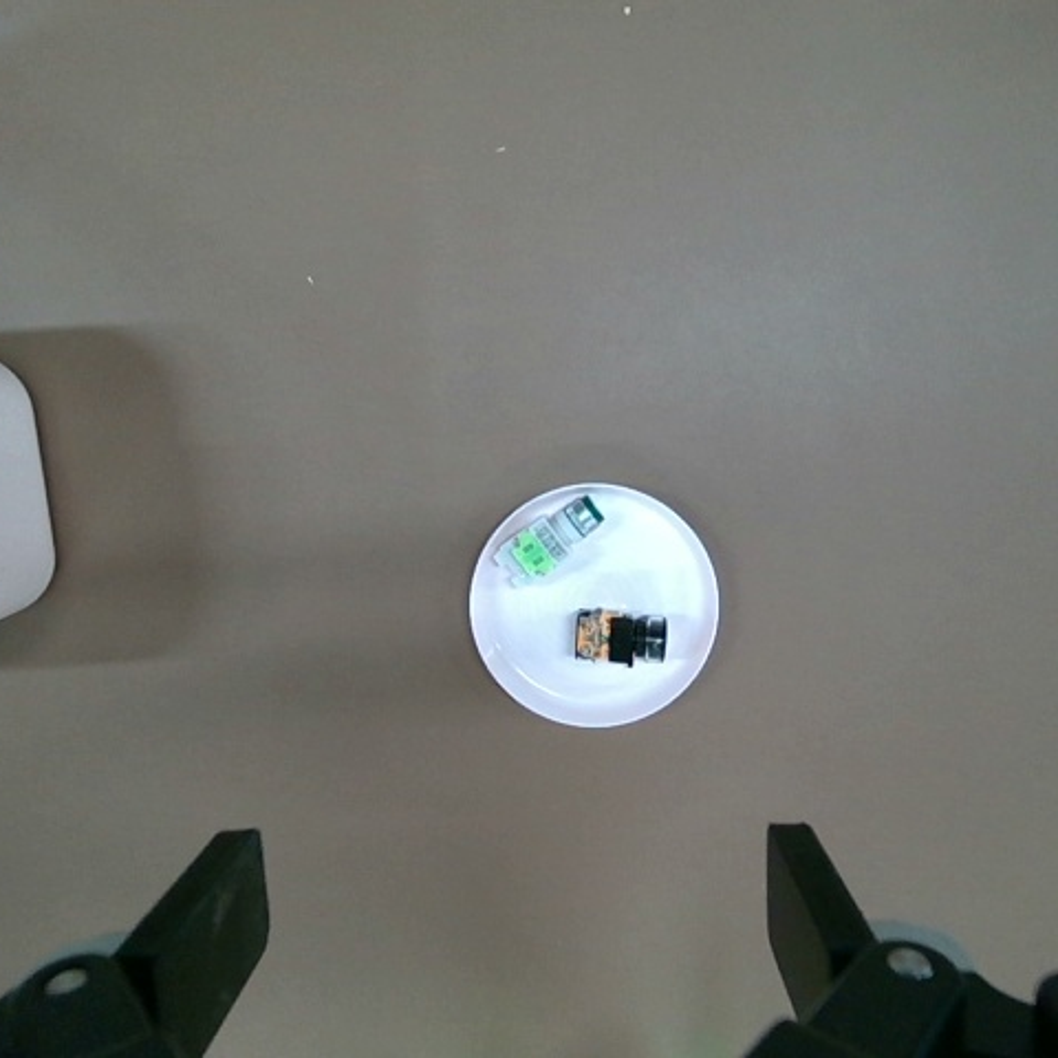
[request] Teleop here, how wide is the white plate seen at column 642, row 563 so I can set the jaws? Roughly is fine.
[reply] approx. 7 inches
